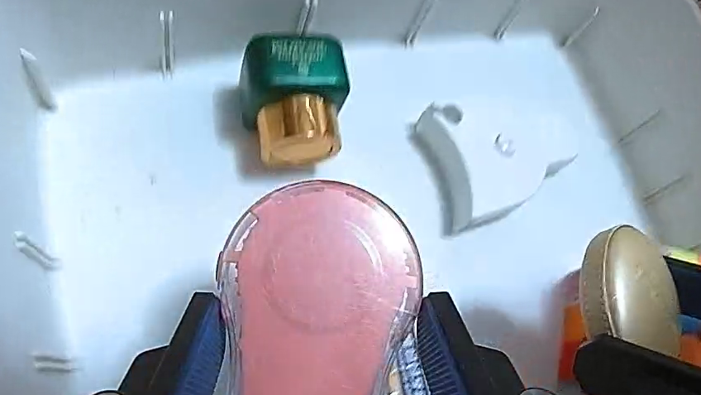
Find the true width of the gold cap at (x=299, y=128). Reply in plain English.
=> A gripper closing on the gold cap at (x=299, y=128) needs an opening of about 29 mm.
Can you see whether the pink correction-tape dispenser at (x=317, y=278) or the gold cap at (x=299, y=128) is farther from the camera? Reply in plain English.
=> Between the pink correction-tape dispenser at (x=317, y=278) and the gold cap at (x=299, y=128), the object deeper in the scene is the gold cap.
